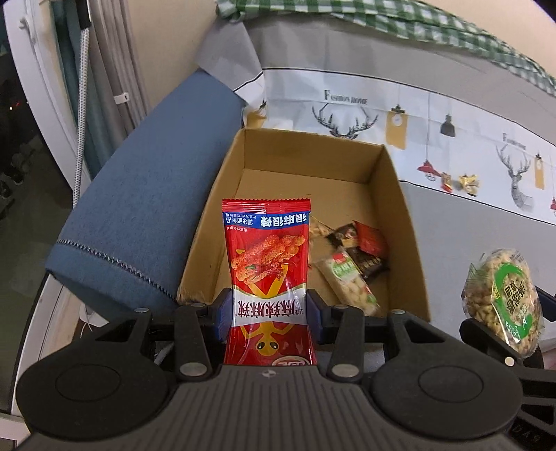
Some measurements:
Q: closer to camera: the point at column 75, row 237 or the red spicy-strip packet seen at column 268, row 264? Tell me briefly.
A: That's the red spicy-strip packet seen at column 268, row 264.
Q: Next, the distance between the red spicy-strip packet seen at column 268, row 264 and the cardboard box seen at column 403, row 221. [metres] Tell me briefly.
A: Around 0.273 metres.
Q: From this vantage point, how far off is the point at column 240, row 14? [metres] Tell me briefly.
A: Depth: 0.459 metres.
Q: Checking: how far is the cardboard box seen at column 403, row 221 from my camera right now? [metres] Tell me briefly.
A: I'd say 0.342 metres.
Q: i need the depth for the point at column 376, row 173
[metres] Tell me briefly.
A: Roughly 0.455 metres.
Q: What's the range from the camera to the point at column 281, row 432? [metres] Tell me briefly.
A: About 0.040 metres.
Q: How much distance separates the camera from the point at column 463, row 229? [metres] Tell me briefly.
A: Maybe 0.471 metres.
